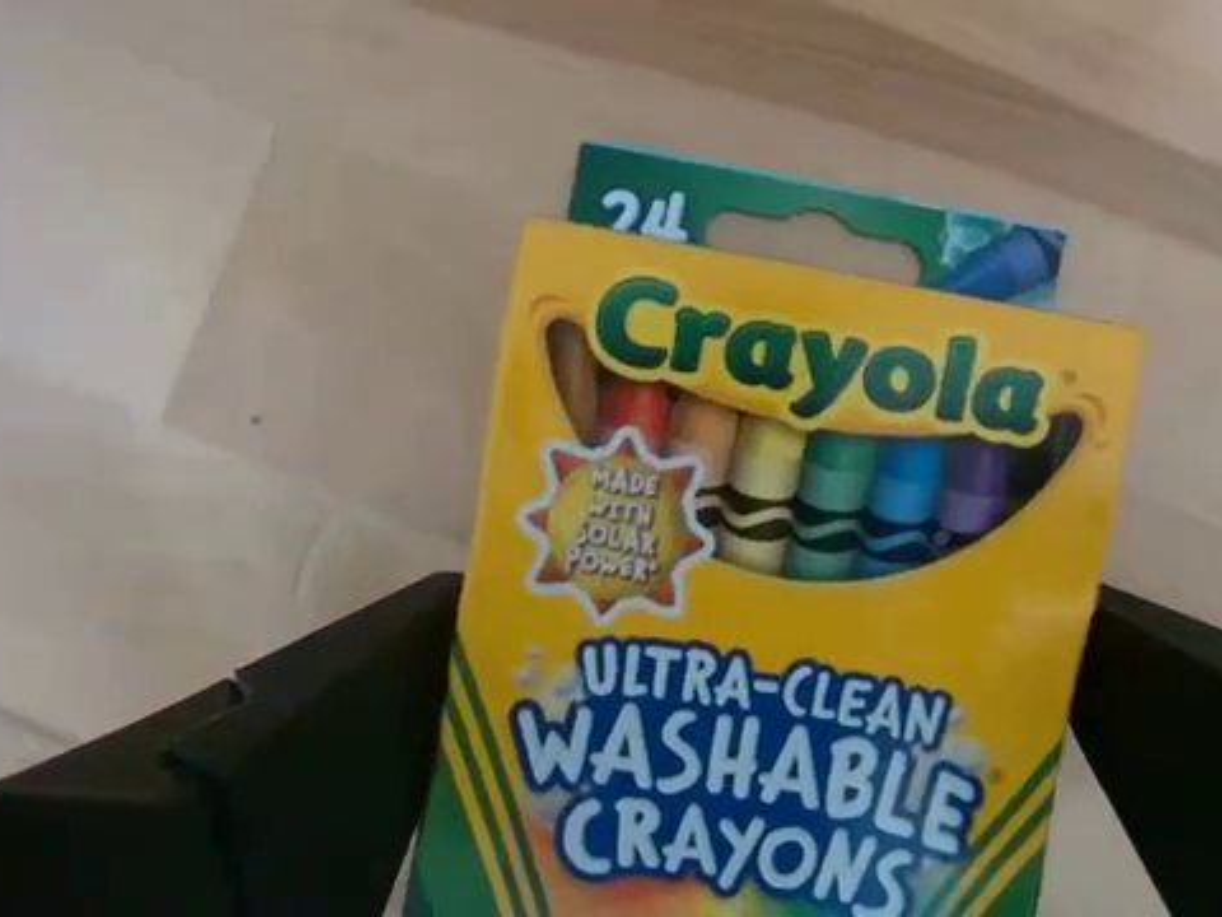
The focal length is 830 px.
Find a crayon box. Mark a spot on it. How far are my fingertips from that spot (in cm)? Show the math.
Where the fingertips would meet: pixel (769, 602), depth ≈ 10.9 cm
Crayon box: pixel (754, 739), depth ≈ 8.3 cm
Ahead = object depth − fingertip depth = 8.3 − 10.9 = -2.6 cm
Right of the fingertips ≈ -0.4 cm
Down from the fingertips ≈ 0.9 cm
Total distance = √(ahead² + right² + down²) = √((-2.6)² + (-0.4)² + 0.9²) = 2.8 cm
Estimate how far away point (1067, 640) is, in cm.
8.5
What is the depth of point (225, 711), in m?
0.07
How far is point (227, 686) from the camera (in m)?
0.07
